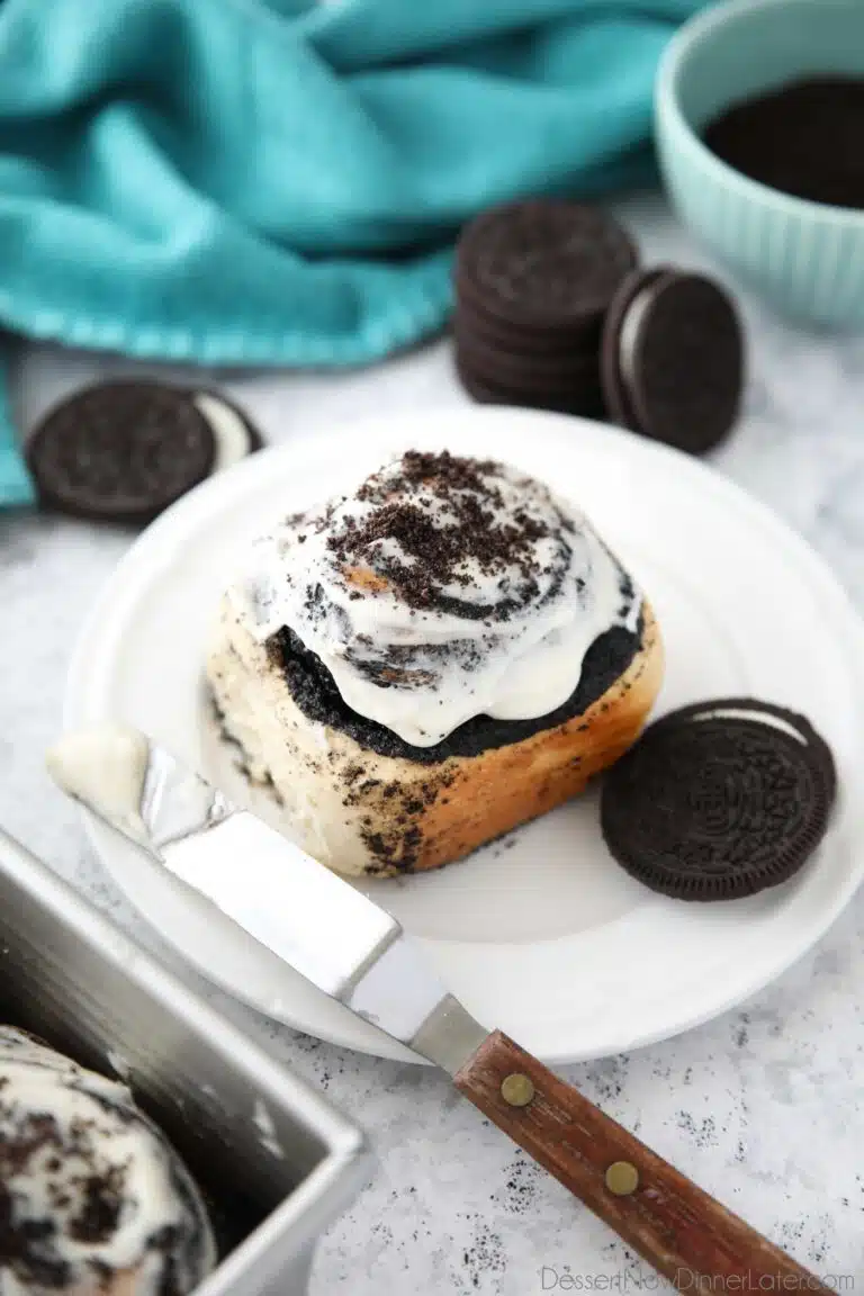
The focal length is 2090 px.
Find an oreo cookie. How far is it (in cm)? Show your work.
Location: (720, 800)
Edge pixels: (606, 842), (831, 758)
Span in pixels = sqrt((831 - 606)^2 + (842 - 758)^2) = 240 px
Physical span ≈ 4.6 cm
Distance = focal length * physical span / span in pixels = 2090 * 4.6 / 240 = 40.1 cm
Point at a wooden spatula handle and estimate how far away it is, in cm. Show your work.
Location: (630, 1179)
Edge pixels: (469, 1060), (827, 1290)
Span in pixels = sqrt((827 - 469)^2 + (1290 - 1060)^2) = 426 px
Physical span ≈ 7.1 cm
Distance = focal length * physical span / span in pixels = 2090 * 7.1 / 426 = 34.8 cm
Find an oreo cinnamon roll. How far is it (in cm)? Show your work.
Location: (429, 662)
Edge pixels: (234, 739), (631, 583)
Span in pixels = sqrt((631 - 234)^2 + (739 - 583)^2) = 427 px
Physical span ≈ 8.0 cm
Distance = focal length * physical span / span in pixels = 2090 * 8.0 / 427 = 39.2 cm
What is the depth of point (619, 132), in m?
0.544
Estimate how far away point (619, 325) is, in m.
0.480
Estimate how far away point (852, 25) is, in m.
0.525
